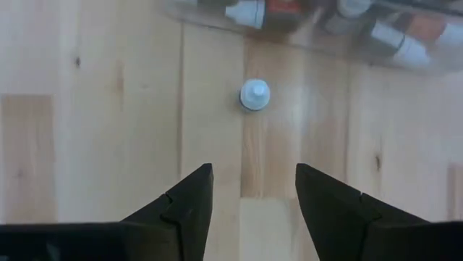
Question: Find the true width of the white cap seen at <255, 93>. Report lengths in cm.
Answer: ~1.8 centimetres

